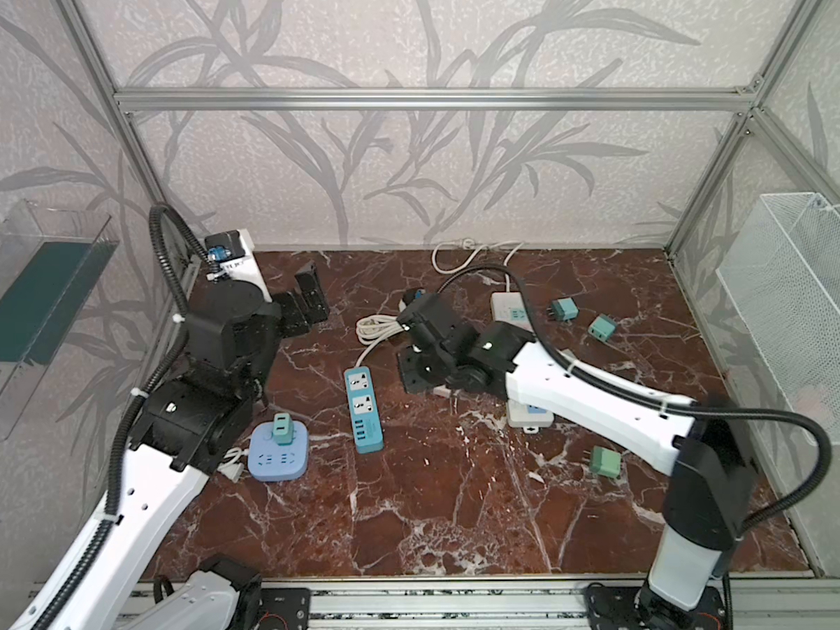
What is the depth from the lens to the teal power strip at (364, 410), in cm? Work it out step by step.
Edge pixels: (357, 367), (372, 452)
Physical span ≈ 16.6 cm
Span in the image = √((372 − 357)² + (452 − 367)²) = 86 px
Focal length ≈ 510 px
Distance from the camera = focal length × physical span / span in the image = 510 × 16.6 / 86 = 98.4 cm
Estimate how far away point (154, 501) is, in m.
0.427
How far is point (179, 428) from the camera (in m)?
0.459
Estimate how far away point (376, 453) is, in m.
0.924
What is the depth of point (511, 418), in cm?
93.8
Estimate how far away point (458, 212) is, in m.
1.217
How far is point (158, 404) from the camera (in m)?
0.470
